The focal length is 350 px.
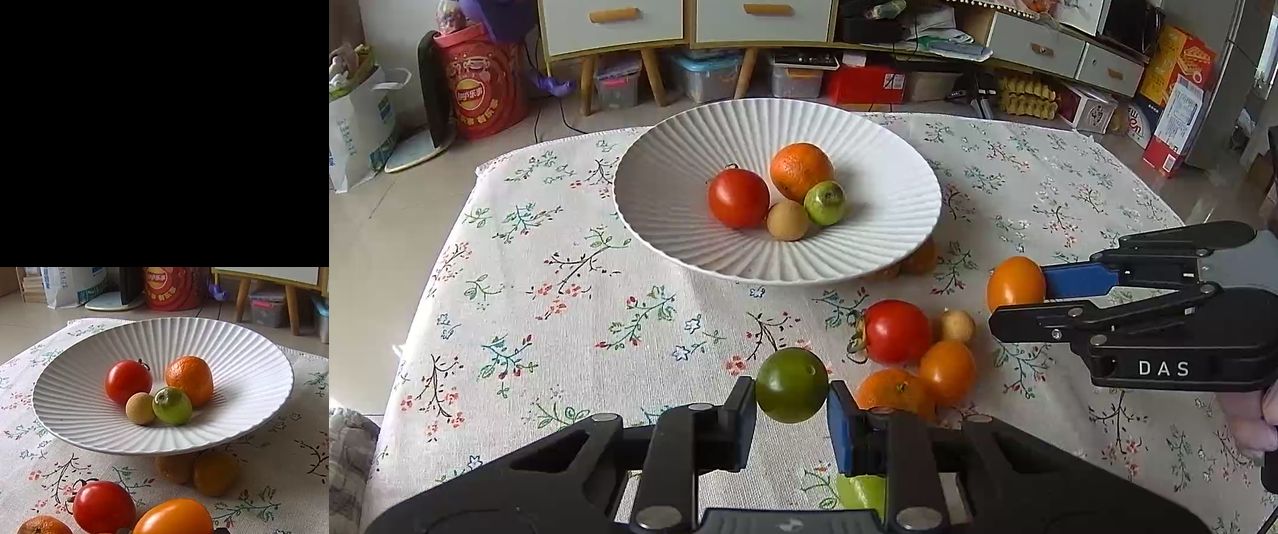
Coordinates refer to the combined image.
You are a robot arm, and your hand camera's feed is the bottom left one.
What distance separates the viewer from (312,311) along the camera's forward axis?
3.855 ft

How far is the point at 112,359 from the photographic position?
341 millimetres

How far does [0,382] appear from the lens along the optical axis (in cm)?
38.5

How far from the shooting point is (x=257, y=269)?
1.093 metres

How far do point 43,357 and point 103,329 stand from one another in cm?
9.7

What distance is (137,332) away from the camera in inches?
14.25

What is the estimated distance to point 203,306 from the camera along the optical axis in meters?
1.372

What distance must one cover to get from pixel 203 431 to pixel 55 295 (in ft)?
5.032

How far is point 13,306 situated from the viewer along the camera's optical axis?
177.7 cm

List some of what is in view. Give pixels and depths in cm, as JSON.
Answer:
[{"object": "red tomato", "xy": [104, 507], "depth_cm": 18.9}, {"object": "white ribbed plate", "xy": [237, 355], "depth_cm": 31.8}, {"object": "orange tomato", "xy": [172, 533], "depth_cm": 12.9}]

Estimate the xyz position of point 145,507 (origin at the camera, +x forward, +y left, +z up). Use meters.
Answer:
(0.221, 0.013, -0.069)

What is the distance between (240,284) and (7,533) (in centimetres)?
116.0

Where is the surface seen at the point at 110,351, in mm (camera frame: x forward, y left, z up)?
(346, 53, 49)

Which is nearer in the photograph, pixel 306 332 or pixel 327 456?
pixel 327 456

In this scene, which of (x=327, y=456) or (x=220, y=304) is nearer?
(x=327, y=456)

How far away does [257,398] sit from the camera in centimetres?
25.5

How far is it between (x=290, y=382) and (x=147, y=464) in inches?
4.79

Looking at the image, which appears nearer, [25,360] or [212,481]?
[212,481]
